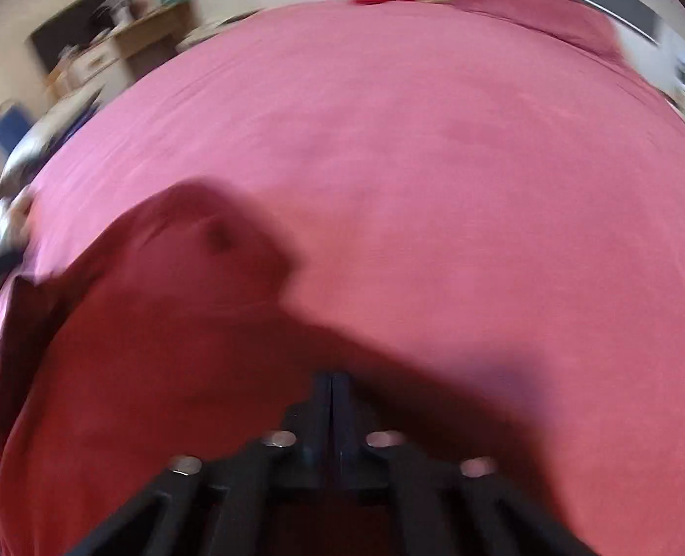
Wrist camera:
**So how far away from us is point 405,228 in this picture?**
14.5cm

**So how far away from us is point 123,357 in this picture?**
12.5cm

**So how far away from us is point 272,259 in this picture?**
14.1cm

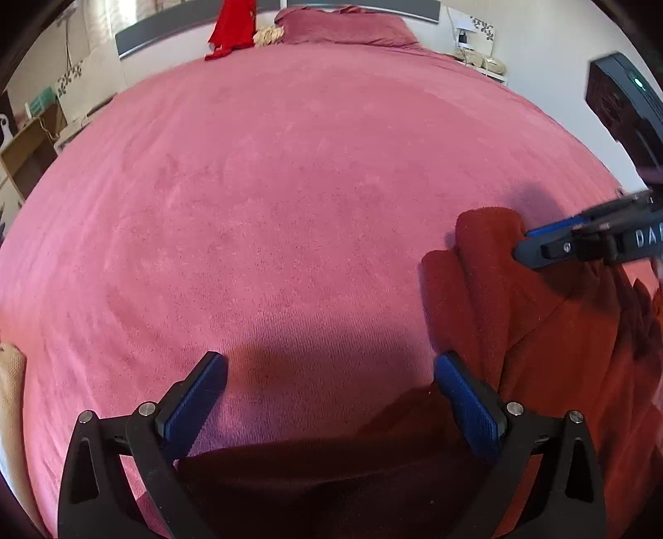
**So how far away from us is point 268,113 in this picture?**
21.7cm

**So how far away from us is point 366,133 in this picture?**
19.2cm

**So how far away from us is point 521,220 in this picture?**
14.2cm

